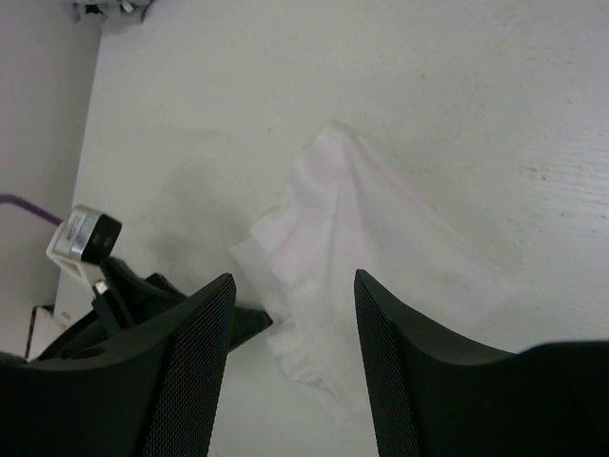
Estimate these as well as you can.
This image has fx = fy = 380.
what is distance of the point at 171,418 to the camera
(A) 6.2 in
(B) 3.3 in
B
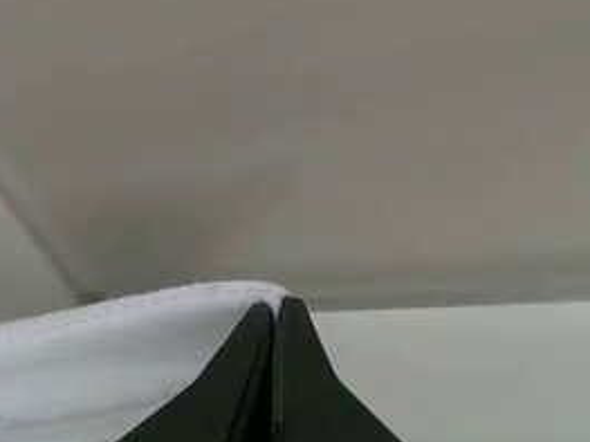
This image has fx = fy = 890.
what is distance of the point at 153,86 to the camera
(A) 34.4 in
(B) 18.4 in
A
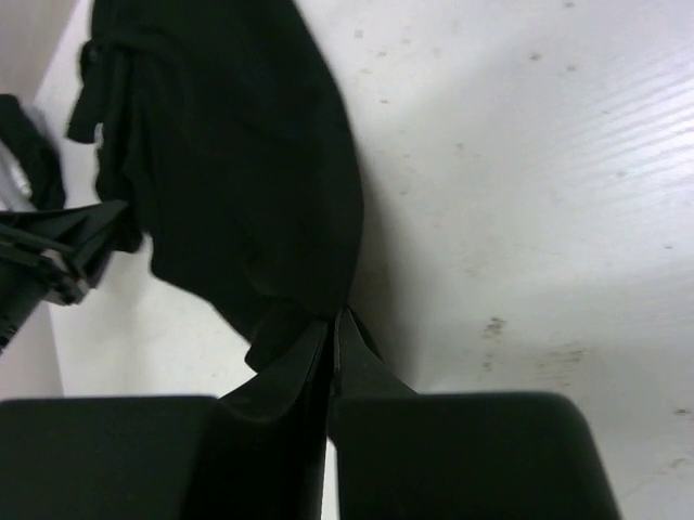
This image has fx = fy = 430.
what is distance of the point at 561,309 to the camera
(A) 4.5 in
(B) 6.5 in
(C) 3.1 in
B
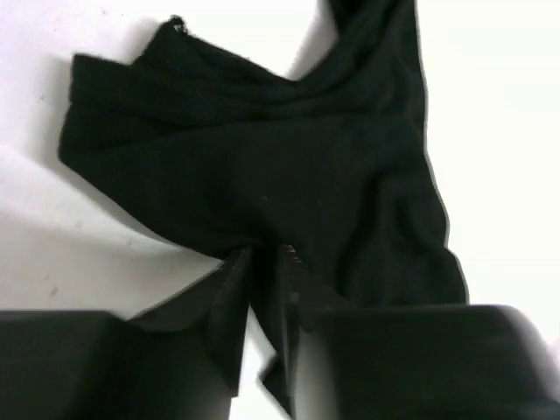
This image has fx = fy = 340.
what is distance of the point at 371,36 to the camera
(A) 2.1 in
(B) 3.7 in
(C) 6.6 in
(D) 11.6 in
C
